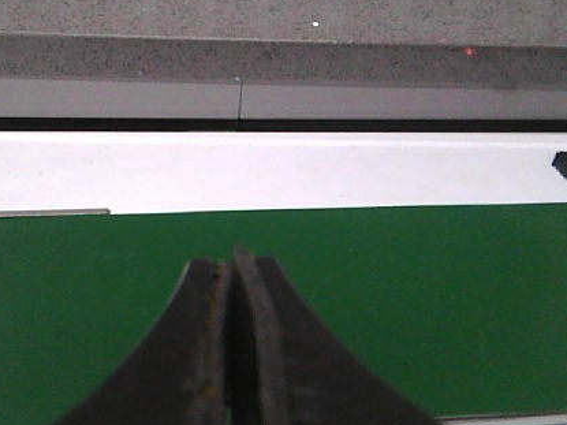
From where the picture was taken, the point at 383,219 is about 44.6 centimeters away.
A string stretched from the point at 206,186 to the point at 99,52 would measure 14.5 centimeters.
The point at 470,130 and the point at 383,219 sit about 25.7 centimeters from each other.
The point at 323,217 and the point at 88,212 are 15.1 centimeters apart.
